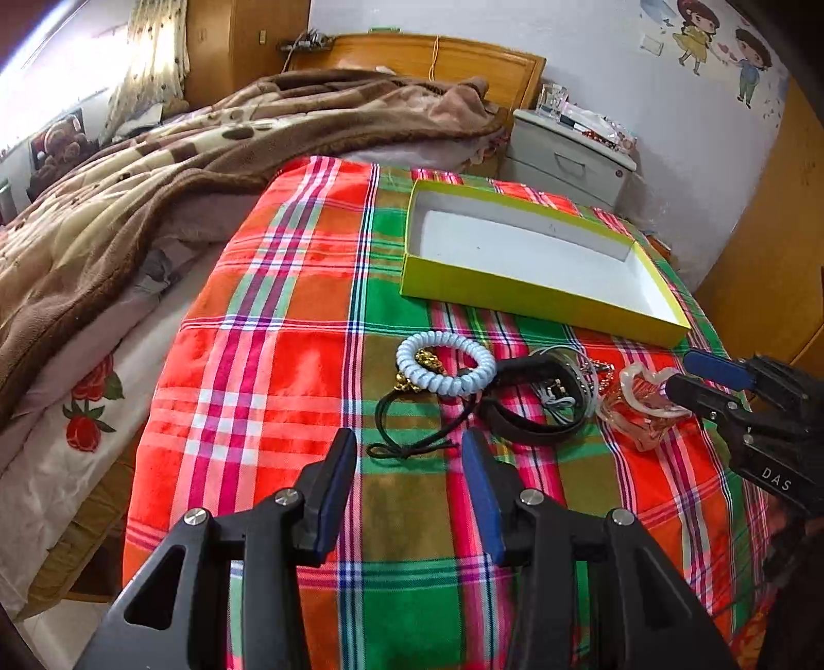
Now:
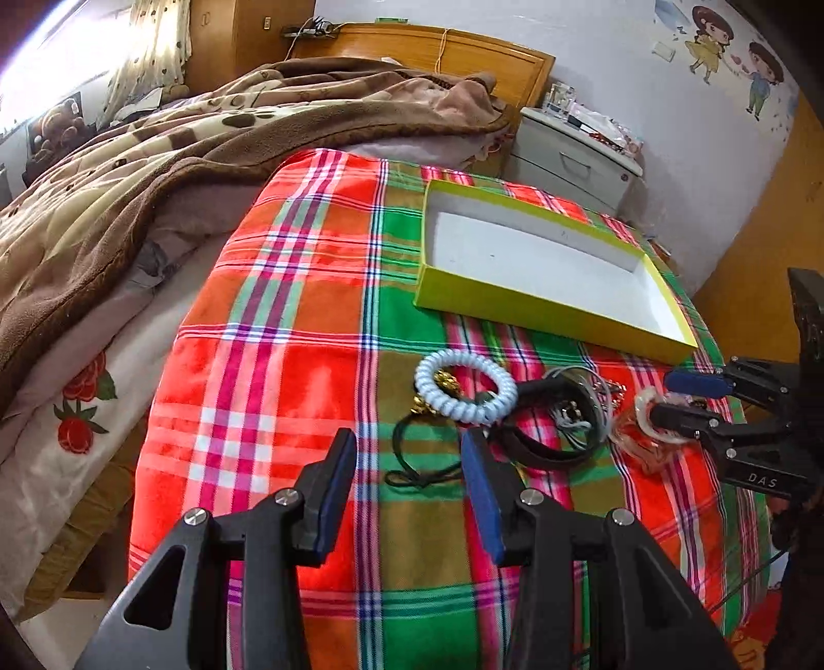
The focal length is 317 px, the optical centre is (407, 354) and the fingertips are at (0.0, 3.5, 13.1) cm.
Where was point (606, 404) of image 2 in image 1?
[594, 382]
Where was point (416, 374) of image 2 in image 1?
[397, 352]
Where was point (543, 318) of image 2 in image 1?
[531, 303]
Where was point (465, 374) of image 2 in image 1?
[448, 354]
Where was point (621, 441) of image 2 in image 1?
[611, 419]
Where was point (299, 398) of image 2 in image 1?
[290, 378]
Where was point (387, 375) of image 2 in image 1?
[372, 356]
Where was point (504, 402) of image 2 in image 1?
[482, 375]
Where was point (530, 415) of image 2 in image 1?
[514, 393]
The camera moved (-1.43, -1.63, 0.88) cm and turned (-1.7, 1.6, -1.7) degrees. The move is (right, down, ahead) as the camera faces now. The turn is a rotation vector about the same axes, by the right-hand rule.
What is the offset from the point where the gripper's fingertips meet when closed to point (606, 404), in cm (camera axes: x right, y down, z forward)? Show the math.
In image 1: (594, 382)
Lens distortion: too large to triangulate
Depth by eye ~ 17.4 cm
Right of the camera ~ 12.9 cm
Down from the camera ~ 3.2 cm
From the fingertips = (right, down, depth) - fingertips = (12.9, 3.2, 17.4) - (0.0, 3.5, 13.1) = (12.9, -0.3, 4.3) cm
If I closed now, would that point be between the fingertips? no
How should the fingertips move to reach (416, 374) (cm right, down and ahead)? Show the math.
In image 1: (397, 352)
Lens distortion: small
Without the rotation = (397, 352) rotated by (1.7, -1.6, 1.7) degrees = (388, 342)
Disparity in y = 342 - 374 = -32 px
Pixels from centre = 342 - 354 = -12 px
Depth = (focal length * move down - pixels from centre * move ahead) / disparity = (317 * (-1.63) - (-12) * 0.88) / (-32) = (-516.71 - (-10.56)) / (-32) = -506.15 / (-32) = 15.8 cm
Right of the camera = (x - centre x) * depth / focal length = (416 - 407) * 15.8 / 317 = 0.4 cm
Down from the camera = (y - centre y) * depth / focal length = (374 - 354) * 15.8 / 317 = 1.0 cm
From the fingertips = (right, down, depth) - fingertips = (0.4, 1.0, 15.8) - (0.0, 3.5, 13.1) = (0.4, -2.5, 2.7) cm
If I closed now, would that point be between the fingertips? no
